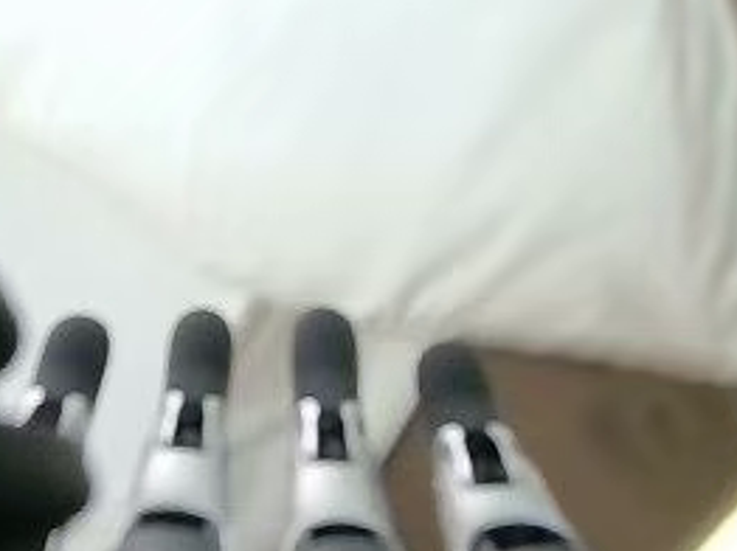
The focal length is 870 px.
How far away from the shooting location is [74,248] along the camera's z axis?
552 mm

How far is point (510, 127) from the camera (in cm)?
37.5

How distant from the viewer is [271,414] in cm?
55.0

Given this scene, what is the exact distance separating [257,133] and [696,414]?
274 millimetres

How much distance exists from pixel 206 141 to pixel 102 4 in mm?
103

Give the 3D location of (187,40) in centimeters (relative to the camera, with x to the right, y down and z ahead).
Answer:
(-9.1, -11.9, 42.4)

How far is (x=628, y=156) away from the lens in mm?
374

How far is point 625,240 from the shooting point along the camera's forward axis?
39.6cm

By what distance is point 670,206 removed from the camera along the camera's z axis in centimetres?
38.6

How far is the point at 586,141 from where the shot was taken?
37.3 cm

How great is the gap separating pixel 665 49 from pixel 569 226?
0.264 ft

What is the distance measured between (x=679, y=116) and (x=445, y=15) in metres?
0.097

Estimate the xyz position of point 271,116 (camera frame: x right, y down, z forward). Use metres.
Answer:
(-0.046, -0.077, 0.410)

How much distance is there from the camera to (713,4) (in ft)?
1.151

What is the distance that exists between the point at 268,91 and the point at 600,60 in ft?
0.470

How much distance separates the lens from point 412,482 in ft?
1.943

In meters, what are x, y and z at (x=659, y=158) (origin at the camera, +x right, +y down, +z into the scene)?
(0.112, -0.048, 0.374)
